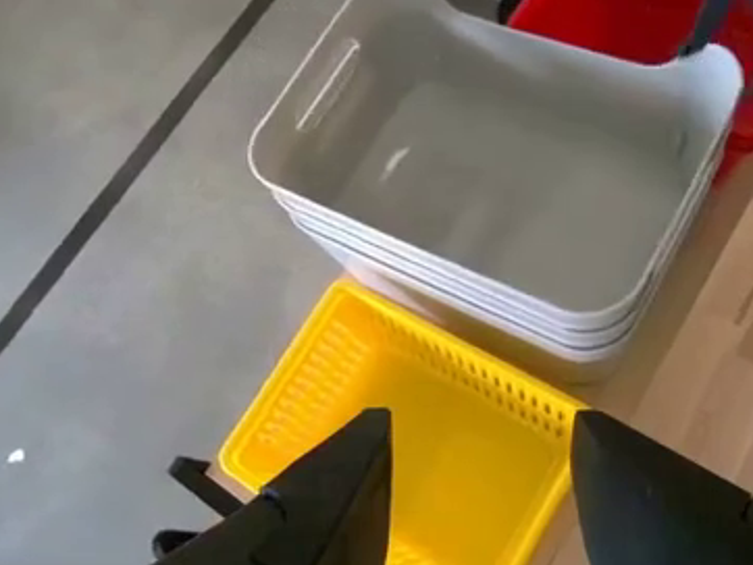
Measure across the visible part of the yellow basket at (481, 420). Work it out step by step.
True size: about 15.6 cm
Opposite edges: (280, 361), (539, 534)
Size in pixels = sqrt((539 - 280)^2 + (534 - 361)^2) = 311 px
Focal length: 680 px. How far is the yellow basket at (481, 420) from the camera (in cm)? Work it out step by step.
Distance from the camera = focal length * true size / size in pixels = 680 * 15.6 / 311 = 34.1 cm
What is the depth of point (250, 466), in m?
0.343
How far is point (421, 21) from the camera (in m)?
0.365
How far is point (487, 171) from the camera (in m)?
0.407
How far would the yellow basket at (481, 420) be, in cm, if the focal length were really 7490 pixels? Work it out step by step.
Distance from the camera = focal length * true size / size in pixels = 7490 * 15.6 / 311 = 375.7 cm
